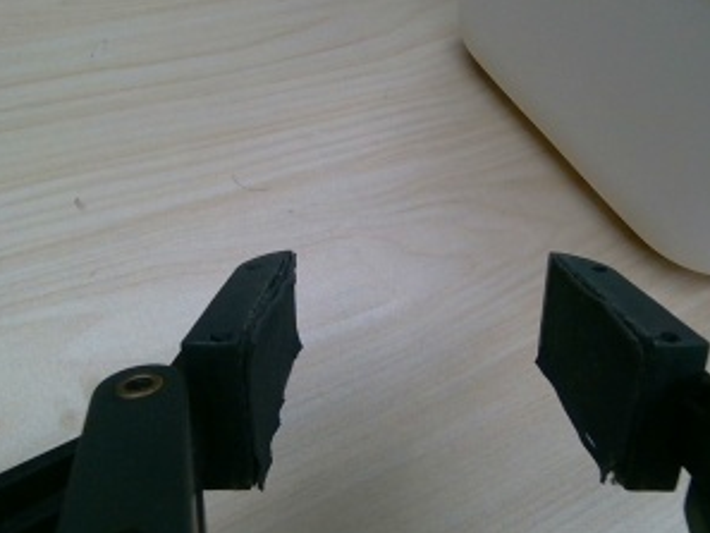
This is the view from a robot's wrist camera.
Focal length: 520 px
1. In this picture, how far from the camera is the point at (166, 321)?
A) 15.6 cm
B) 57.6 cm
C) 30.0 cm
A) 15.6 cm
2. Range to the point at (582, 450)?
A) 7.4 cm
B) 27.4 cm
C) 14.3 cm
D) 52.8 cm
C) 14.3 cm
3. Estimate depth: the point at (316, 149).
A) 37.7 cm
B) 19.7 cm
B) 19.7 cm
4. does the point at (118, 252) exceed 8 cm in distance from the camera
A) No
B) Yes
B) Yes
5. How much greater is the camera distance to the point at (409, 113) than to the point at (225, 500)?
A) 13.7 cm
B) 8.1 cm
B) 8.1 cm
6. Depth reading at the point at (65, 345)?
A) 8.5 cm
B) 15.0 cm
C) 26.4 cm
D) 46.4 cm
B) 15.0 cm
